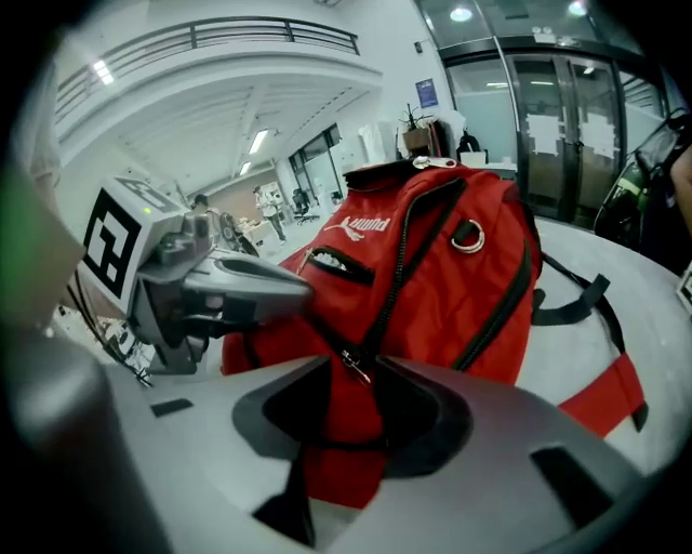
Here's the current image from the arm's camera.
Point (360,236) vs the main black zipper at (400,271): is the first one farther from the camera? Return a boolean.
True

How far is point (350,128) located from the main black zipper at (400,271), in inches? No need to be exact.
Point (350,128) and the main black zipper at (400,271) are 156 inches apart.

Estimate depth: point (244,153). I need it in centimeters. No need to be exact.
Looking through the camera, point (244,153) is about 311 centimeters away.

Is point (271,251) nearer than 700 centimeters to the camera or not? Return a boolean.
True

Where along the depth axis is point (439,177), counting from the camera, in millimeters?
The distance from the camera to point (439,177) is 141 millimeters.

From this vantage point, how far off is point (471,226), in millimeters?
Point (471,226) sits 131 millimeters from the camera.

